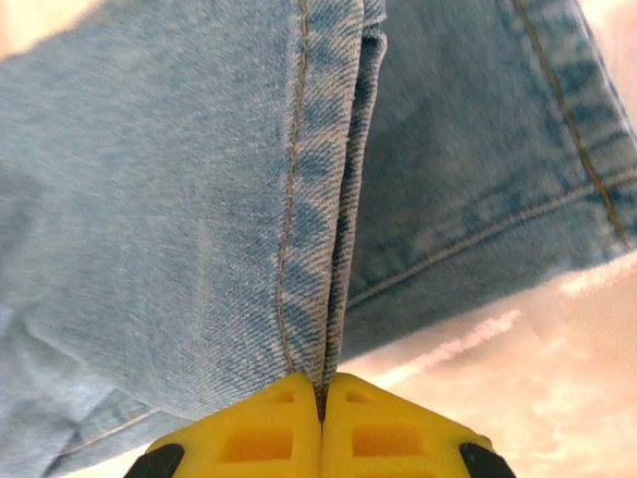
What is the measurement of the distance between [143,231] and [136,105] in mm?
56

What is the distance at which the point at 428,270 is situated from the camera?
0.170 m

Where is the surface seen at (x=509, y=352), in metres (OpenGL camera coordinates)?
(0.075, -0.045, -0.170)

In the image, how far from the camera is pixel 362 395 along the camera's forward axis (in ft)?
0.264

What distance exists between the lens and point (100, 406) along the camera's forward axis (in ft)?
0.818

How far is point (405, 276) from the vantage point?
173mm

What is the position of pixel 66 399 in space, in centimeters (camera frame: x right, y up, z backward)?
(-14.8, -9.4, -24.9)

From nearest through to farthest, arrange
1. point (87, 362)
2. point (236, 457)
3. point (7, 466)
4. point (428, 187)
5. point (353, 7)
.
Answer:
1. point (236, 457)
2. point (353, 7)
3. point (428, 187)
4. point (87, 362)
5. point (7, 466)

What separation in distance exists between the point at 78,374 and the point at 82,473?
95 mm

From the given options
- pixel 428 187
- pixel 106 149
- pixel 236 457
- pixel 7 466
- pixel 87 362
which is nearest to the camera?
pixel 236 457

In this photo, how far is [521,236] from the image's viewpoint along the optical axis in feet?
0.511

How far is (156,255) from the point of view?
0.197 meters

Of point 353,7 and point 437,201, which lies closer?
point 353,7

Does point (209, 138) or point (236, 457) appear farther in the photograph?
point (209, 138)

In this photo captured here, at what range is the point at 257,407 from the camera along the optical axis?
7.5 cm

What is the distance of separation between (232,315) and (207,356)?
25 mm

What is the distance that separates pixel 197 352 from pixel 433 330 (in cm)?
9.9

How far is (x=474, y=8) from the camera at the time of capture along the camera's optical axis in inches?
5.52

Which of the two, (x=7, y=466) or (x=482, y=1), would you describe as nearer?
(x=482, y=1)

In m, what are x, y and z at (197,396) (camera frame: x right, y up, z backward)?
(-0.051, -0.067, -0.181)

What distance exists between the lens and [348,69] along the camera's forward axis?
128 mm

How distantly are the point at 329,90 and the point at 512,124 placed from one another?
0.065 meters

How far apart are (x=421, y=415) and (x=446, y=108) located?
0.113 m
